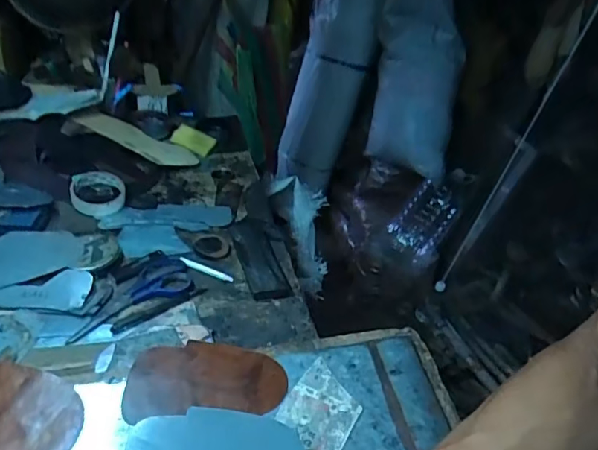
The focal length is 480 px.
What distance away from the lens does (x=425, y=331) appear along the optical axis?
174.8 cm

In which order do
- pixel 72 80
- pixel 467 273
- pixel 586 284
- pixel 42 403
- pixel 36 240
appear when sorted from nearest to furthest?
pixel 42 403, pixel 36 240, pixel 72 80, pixel 586 284, pixel 467 273

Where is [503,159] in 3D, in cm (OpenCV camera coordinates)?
(73.9, -23.5, 173.7)

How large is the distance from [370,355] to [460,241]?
4.649 ft

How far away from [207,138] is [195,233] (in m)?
0.318

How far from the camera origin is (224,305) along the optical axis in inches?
25.24

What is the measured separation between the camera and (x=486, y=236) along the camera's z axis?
5.729 ft

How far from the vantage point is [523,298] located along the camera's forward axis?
5.812ft

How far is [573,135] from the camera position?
1.418 meters

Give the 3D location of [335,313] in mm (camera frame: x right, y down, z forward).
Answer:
(133, 317, 1734)

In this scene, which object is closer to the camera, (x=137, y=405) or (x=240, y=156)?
(x=137, y=405)

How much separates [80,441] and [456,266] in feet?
5.020

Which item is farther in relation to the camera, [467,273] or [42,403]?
[467,273]

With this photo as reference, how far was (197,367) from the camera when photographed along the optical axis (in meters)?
0.523

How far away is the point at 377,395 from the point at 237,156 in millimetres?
611

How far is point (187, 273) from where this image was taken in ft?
2.217

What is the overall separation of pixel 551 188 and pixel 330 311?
83.0 cm

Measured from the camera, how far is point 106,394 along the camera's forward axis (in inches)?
19.57

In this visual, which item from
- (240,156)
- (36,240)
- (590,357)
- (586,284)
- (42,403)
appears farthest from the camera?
(586,284)

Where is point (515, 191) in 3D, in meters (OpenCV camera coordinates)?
(0.733, -0.115, 1.633)

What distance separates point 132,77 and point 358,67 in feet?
4.160

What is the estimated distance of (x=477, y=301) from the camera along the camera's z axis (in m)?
1.810

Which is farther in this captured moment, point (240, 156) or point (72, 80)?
point (72, 80)
